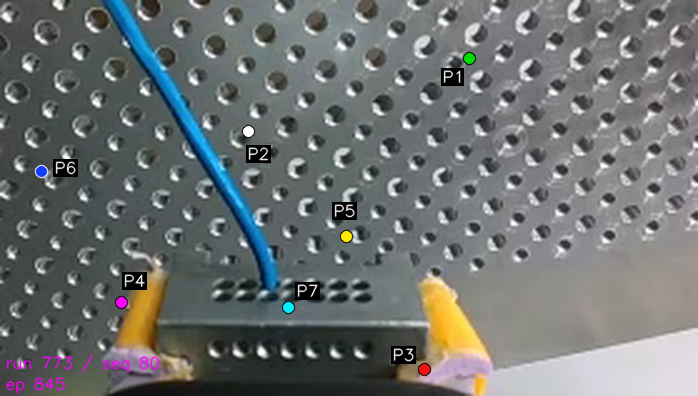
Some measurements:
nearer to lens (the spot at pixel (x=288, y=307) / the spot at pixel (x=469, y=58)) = The spot at pixel (x=288, y=307).
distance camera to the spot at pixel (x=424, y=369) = 4.6 inches.
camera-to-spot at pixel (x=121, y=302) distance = 13.4 inches.
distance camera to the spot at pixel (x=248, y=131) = 12.1 inches.
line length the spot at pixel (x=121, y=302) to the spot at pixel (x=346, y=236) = 4.3 inches.
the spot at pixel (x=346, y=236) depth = 13.3 inches.
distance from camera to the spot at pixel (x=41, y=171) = 11.9 inches.
